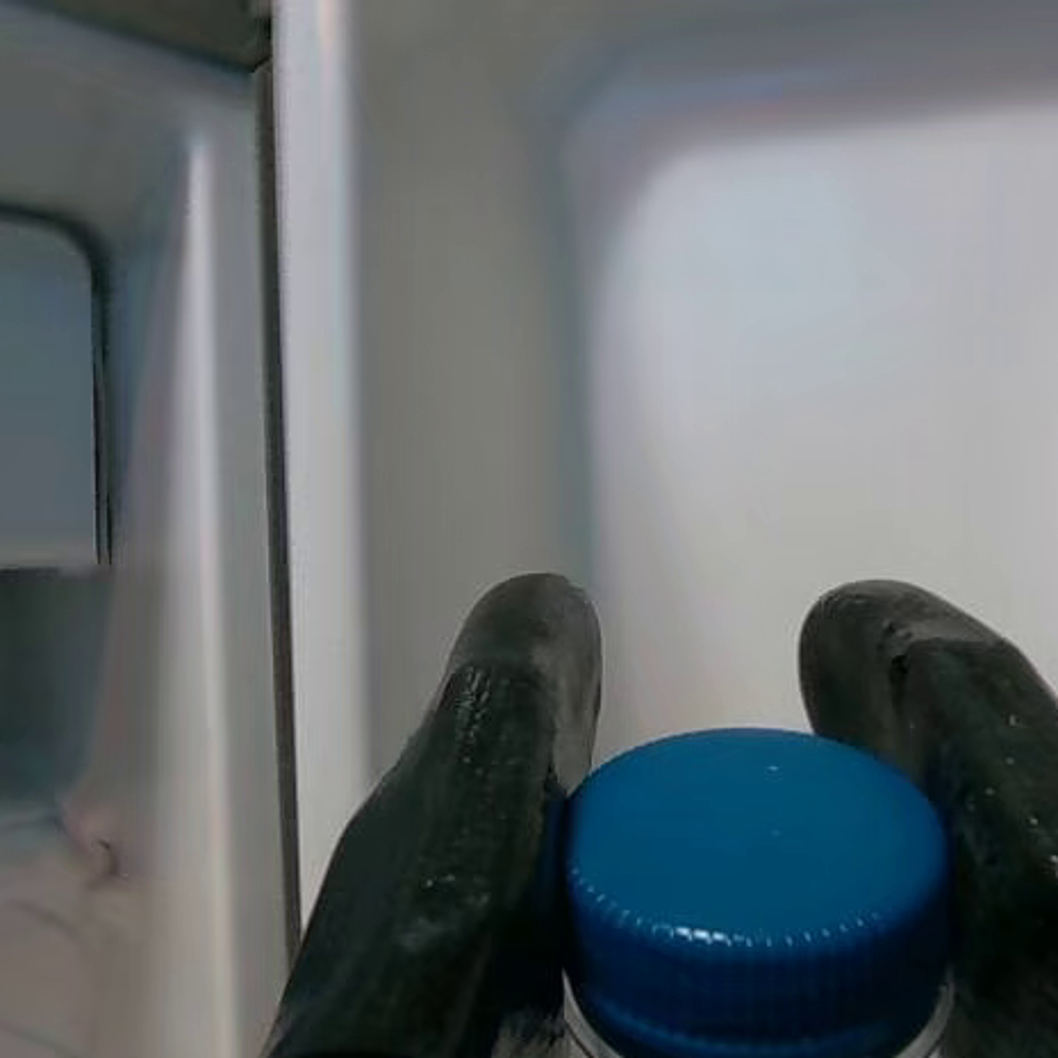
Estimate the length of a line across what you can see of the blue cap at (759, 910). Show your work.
Physical span ≈ 2.5 cm
Opposite edges: (569, 910), (947, 910)
Apparent span = 947 − 569 = 378 px
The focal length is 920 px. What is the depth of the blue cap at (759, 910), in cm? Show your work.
Distance = focal length × physical span ÷ apparent span = 920 × 2.5 ÷ 378 = 6.1 cm
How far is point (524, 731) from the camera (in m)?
0.069
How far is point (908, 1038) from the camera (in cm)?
6.1
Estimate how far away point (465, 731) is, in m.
0.068
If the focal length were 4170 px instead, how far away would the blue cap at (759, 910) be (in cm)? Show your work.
Distance = focal length × physical span ÷ apparent span = 4170 × 2.5 ÷ 378 = 27.6 cm
